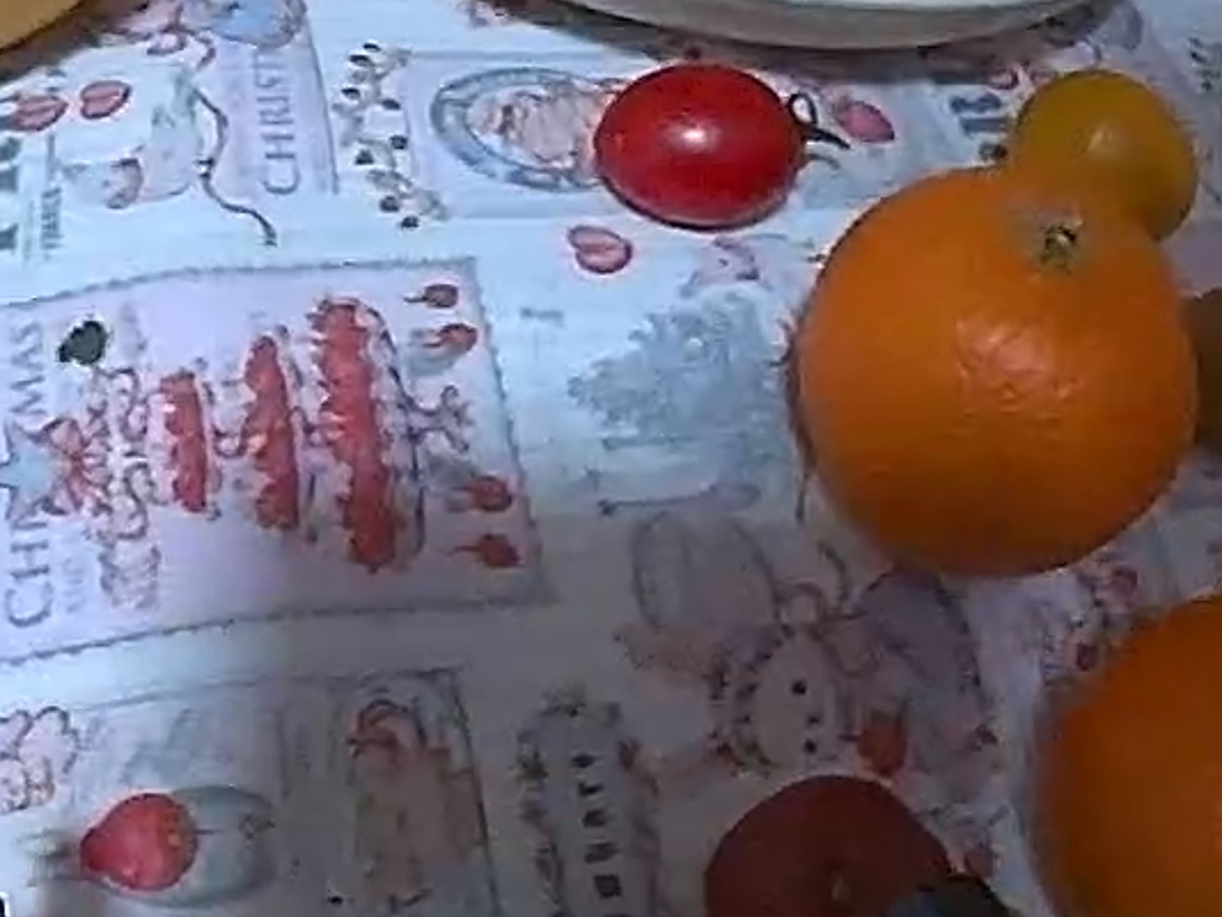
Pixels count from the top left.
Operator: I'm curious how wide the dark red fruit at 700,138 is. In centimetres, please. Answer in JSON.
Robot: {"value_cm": 3.0}
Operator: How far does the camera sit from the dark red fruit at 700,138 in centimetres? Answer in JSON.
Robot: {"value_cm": 19.0}
